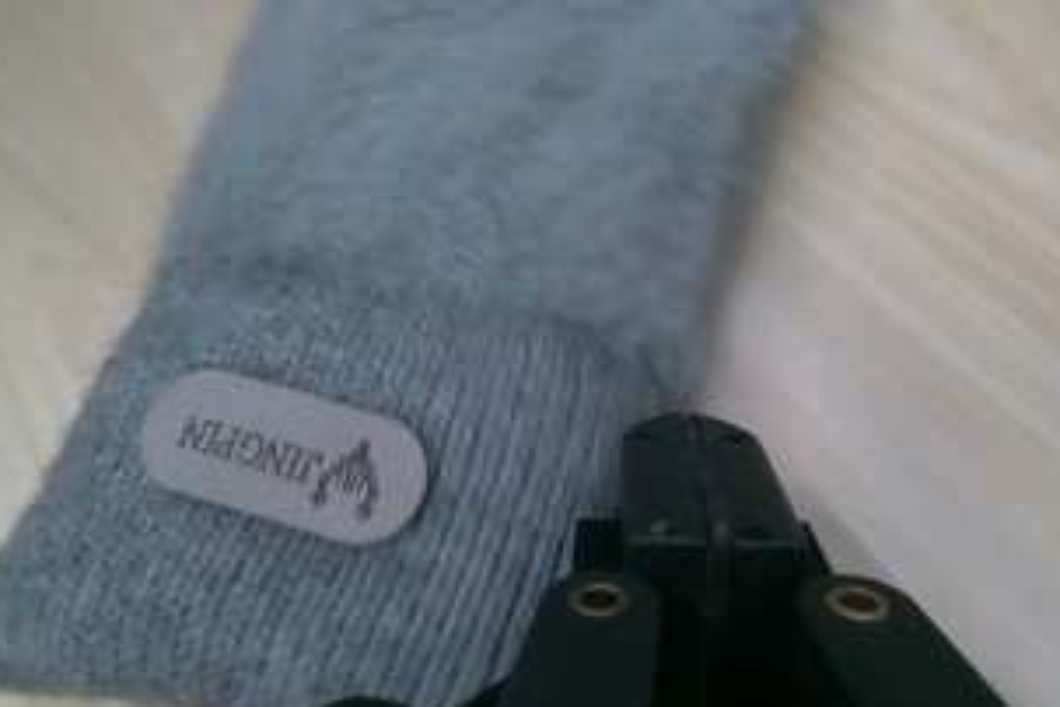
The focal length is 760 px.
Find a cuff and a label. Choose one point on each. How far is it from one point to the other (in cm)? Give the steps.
Cuff: at (446, 526), depth ≈ 9.4 cm
Label: at (285, 460), depth ≈ 9.8 cm
Difference in the image plane ≈ 2.3 cm
Depth difference = 9.8 - 9.4 = 0.4 cm
Distance = √(difference in the image plane² + depth difference²) = √(2.3² + 0.4²) = 2.3 cm
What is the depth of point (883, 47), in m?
0.152
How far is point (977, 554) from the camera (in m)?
0.117
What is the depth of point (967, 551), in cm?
11.7
